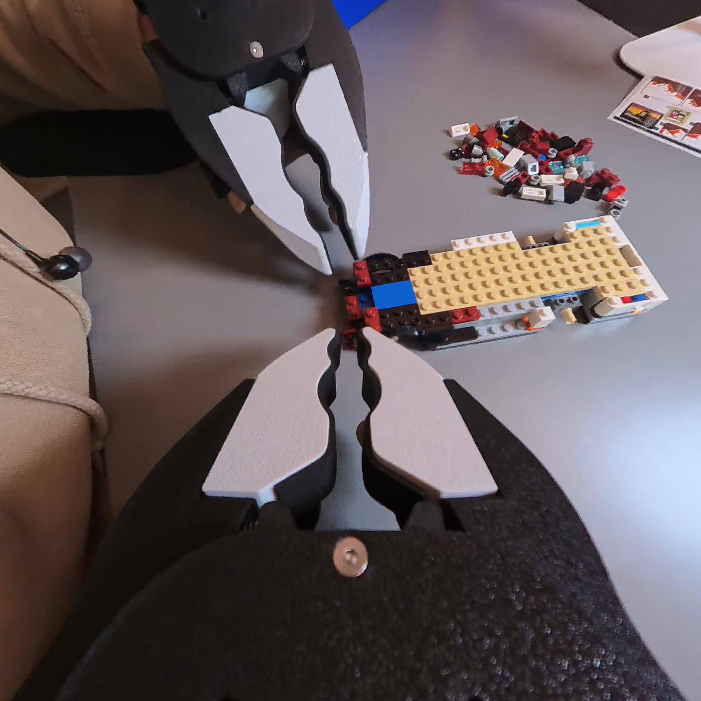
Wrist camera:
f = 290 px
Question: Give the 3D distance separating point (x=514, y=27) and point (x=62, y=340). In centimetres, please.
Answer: 49.6

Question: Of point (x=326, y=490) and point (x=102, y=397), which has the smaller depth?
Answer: point (x=326, y=490)

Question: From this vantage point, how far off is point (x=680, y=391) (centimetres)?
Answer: 16.5

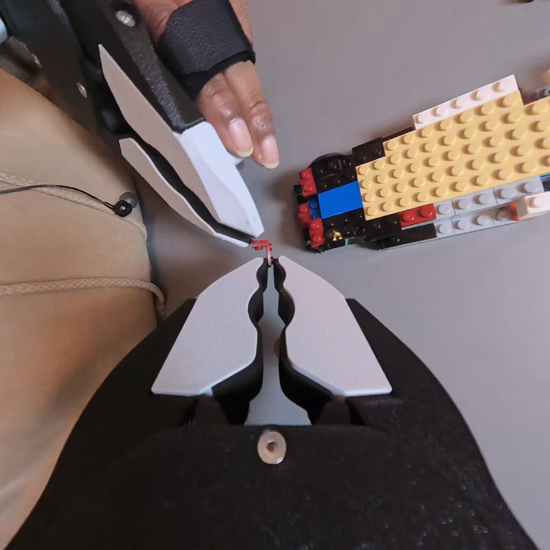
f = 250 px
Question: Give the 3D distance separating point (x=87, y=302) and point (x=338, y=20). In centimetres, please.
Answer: 26.6

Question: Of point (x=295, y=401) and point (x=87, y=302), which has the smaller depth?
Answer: point (x=295, y=401)

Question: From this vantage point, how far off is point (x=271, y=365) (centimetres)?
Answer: 18.0

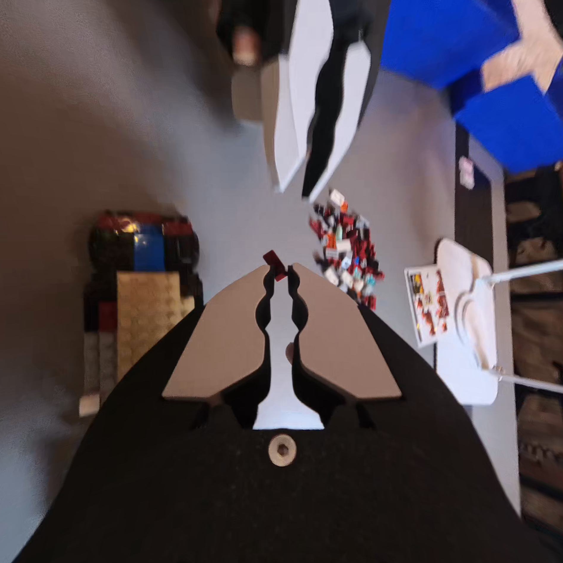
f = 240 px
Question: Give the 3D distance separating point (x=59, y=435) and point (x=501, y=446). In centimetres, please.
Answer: 54.0

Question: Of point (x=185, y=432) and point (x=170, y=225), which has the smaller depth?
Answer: point (x=185, y=432)

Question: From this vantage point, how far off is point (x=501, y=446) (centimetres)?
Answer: 36.3

